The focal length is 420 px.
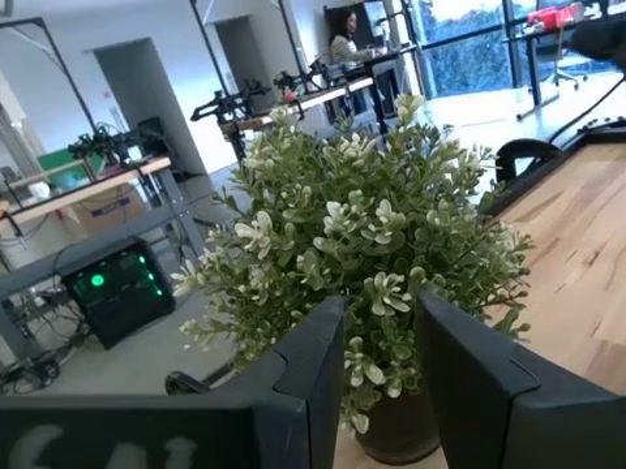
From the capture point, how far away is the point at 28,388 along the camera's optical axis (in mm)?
2358

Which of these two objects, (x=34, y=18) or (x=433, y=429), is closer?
(x=433, y=429)

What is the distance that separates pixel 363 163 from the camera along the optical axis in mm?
204

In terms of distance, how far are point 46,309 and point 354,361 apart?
9.818 ft

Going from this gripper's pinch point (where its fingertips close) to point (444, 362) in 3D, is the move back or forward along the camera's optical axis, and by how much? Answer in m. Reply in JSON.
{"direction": "back", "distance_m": 0.026}

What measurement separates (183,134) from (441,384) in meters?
5.49

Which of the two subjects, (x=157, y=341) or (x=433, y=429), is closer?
(x=433, y=429)

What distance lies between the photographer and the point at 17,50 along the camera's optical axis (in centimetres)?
359.4

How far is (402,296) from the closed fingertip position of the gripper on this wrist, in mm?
64

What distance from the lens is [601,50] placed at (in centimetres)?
33.2

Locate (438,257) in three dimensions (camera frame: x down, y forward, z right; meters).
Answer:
(0.011, 0.194, 0.059)

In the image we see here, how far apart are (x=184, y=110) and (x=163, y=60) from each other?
57.6 cm

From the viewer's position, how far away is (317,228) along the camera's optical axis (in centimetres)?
21.7

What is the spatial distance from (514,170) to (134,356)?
220.7 cm

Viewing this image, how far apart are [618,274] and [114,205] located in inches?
130.23

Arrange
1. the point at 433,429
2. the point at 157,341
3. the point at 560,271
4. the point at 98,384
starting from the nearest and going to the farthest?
the point at 433,429 < the point at 560,271 < the point at 98,384 < the point at 157,341

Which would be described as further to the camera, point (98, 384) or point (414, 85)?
point (414, 85)

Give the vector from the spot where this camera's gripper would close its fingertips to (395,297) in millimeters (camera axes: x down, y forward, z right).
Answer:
(6, 63, 17)

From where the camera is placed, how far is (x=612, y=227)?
1.432ft

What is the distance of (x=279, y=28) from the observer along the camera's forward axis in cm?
406.6

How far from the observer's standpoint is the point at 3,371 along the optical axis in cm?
257.7

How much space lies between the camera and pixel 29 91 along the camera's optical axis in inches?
146.39

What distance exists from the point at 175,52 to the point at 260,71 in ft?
4.12

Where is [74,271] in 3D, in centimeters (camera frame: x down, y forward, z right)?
(20.3, 236.2, -128.8)

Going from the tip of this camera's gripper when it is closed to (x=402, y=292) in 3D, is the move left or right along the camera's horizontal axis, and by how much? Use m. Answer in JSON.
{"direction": "right", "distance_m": 0.021}

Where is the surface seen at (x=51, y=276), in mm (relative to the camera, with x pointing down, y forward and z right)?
(227, 2323, -1390)

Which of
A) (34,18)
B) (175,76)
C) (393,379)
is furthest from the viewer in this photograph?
(175,76)
